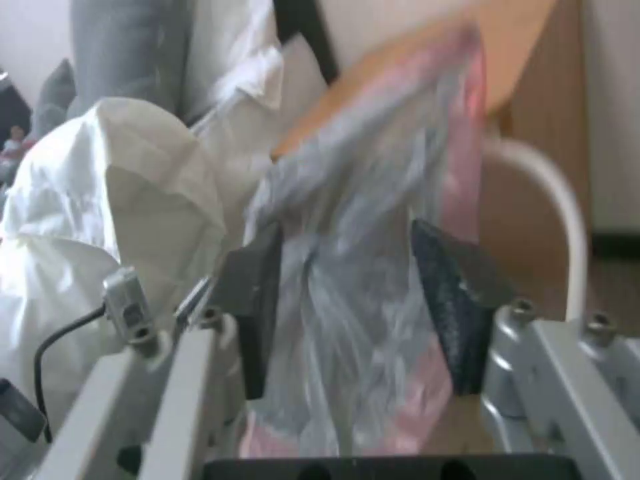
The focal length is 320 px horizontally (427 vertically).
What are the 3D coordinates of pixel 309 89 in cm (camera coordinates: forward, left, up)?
(73.6, 2.6, 25.5)

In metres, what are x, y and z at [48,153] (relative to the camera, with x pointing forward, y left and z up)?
(0.294, 0.249, 0.059)

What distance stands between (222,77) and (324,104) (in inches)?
8.65

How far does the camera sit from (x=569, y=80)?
46.1cm

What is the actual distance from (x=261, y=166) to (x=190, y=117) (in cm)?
12.7

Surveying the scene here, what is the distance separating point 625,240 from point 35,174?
35.98 inches

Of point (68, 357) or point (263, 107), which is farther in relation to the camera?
point (263, 107)

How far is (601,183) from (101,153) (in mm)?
785

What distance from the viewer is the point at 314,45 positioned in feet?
2.498

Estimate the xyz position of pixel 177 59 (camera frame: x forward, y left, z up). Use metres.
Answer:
(0.455, 0.202, 0.191)

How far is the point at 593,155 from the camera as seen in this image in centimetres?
58.0

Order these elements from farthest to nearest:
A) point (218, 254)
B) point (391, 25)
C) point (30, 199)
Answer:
point (391, 25) → point (218, 254) → point (30, 199)

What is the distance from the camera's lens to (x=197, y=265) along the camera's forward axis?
15.24 inches

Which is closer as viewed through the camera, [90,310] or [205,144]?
[90,310]

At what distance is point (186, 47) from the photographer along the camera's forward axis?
46.5 cm

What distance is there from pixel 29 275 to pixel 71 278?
33 mm

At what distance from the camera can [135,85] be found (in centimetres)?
41.5

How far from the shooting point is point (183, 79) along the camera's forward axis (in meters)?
0.478

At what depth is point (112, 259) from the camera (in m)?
0.334

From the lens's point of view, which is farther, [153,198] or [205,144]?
[205,144]

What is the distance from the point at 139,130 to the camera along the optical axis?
0.315 metres

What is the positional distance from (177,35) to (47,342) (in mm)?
326

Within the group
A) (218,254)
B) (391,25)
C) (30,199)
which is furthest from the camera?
(391,25)
